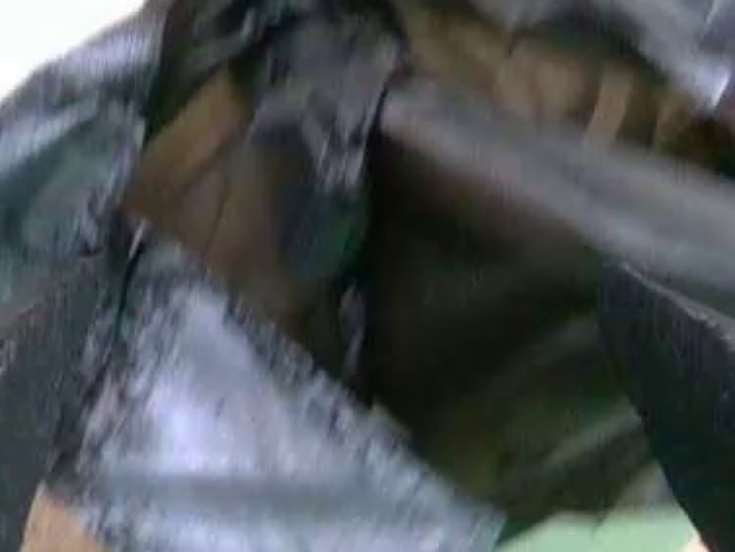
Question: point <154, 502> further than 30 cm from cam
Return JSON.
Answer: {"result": false}

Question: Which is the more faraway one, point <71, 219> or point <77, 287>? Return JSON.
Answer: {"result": "point <71, 219>"}

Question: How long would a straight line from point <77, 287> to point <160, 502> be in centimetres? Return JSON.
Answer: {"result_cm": 6.7}

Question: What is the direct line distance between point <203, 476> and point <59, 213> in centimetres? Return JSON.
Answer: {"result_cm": 6.3}

